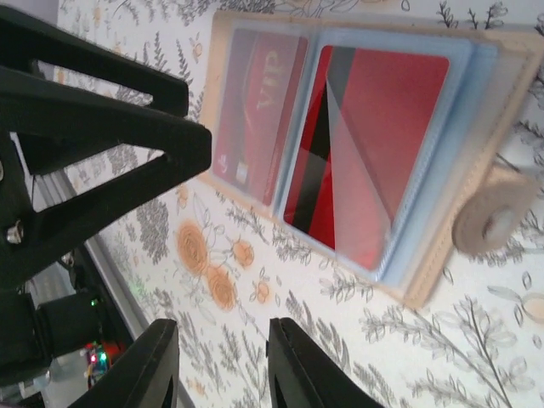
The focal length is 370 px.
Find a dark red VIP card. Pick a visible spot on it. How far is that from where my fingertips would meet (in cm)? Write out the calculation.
Where the fingertips would meet: pixel (228, 337), depth ≈ 9.5 cm
Dark red VIP card: pixel (377, 87), depth ≈ 14.2 cm
Forward = object depth - fingertip depth = 14.2 - 9.5 = 4.7 cm
Right of the fingertips ≈ 6.0 cm
Down from the fingertips ≈ -8.1 cm
Straight-line distance = √(forward² + right² + down²) = √(4.7² + 6.0² + (-8.1)²) = 11.1 cm
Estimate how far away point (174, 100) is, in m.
0.153
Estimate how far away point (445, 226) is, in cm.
13.8
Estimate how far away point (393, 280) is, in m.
0.153
